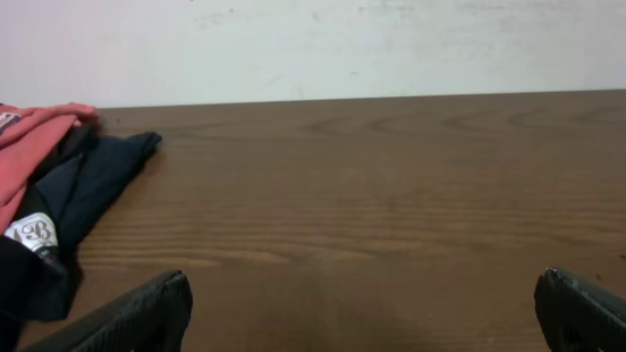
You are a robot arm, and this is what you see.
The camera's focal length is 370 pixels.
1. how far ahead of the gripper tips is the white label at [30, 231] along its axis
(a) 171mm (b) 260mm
(a) 171mm
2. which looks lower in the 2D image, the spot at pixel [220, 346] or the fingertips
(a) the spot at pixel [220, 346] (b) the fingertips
(a) the spot at pixel [220, 346]
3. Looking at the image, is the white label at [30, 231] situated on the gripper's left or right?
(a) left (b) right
(a) left
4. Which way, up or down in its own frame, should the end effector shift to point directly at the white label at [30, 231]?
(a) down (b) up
(a) down
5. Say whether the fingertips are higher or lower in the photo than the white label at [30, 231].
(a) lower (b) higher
(a) lower
